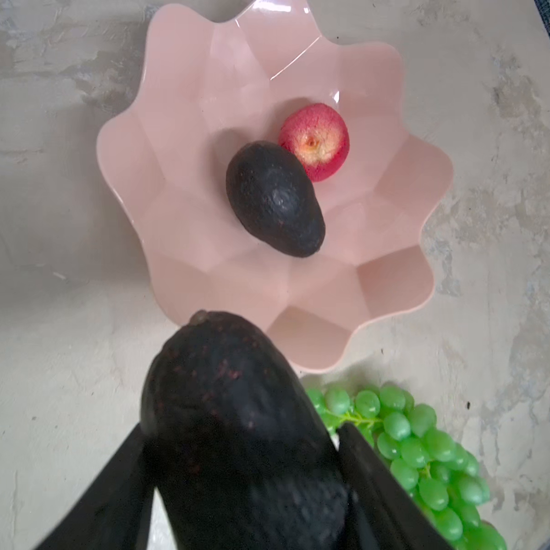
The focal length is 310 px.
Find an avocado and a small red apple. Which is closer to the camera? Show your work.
Avocado: at (270, 191), depth ≈ 20.9 cm
Small red apple: at (313, 136), depth ≈ 23.5 cm
Depths: 20.9 < 23.5
Closer: avocado
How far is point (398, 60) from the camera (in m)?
0.246
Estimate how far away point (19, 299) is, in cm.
21.1
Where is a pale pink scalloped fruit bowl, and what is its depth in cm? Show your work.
Pixel: (230, 75)
Edge pixels: (117, 116), (421, 228)
Size in the image = √((421 − 117)² + (228 − 116)²) = 324 px
Physical size ≈ 23.6 cm
Depth = focal length × physical size / size in the image = 310 × 23.6 / 324 = 22.6 cm
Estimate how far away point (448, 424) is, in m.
0.283
